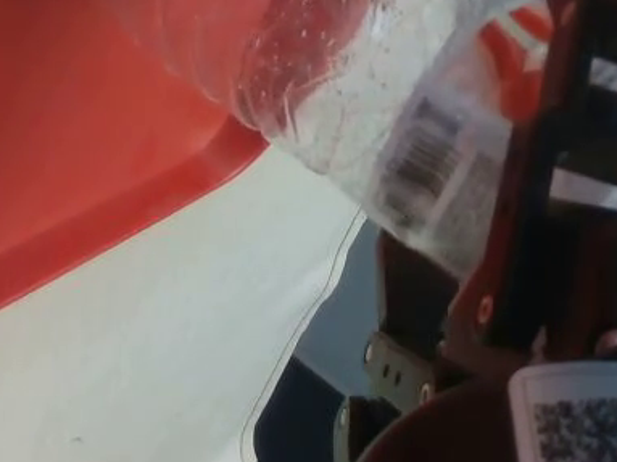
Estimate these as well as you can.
Which is at less depth: the bottle at [284, 8] or the point at [321, 203]?
=> the bottle at [284, 8]
Say which is nearer to the lens: the point at [281, 348] or the point at [405, 15].
=> the point at [405, 15]
The point at [263, 247] nearer to the lens than the point at [0, 222]?
=> no
How much deeper does the point at [221, 350] sit in the image than the point at [247, 95]? Measure in mm.
=> 387 mm
How far is it from the bottle at [284, 8] over to the point at [321, 203]? Measure in mm.
=> 384 mm
How far is it from the point at [247, 95] over to the point at [281, 348]? Measure in mm.
=> 531 mm
Tell me how far it is between the point at [263, 247] and the point at [0, 222]. Measure in mm.
=> 251 mm
